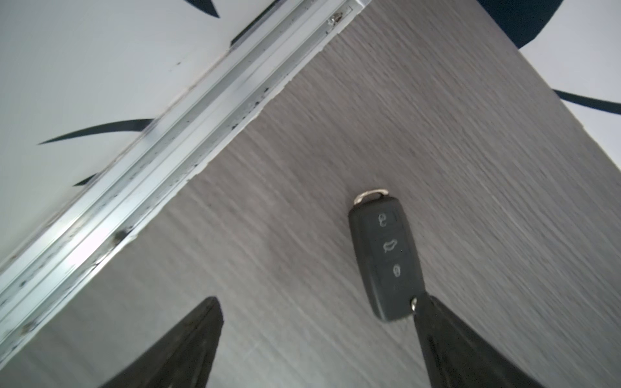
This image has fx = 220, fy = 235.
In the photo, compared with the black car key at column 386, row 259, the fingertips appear lower.
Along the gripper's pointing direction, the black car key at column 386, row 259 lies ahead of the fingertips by 3.0 cm.
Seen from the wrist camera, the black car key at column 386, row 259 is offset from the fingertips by 4.0 cm right.
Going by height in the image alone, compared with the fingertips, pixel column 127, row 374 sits lower.
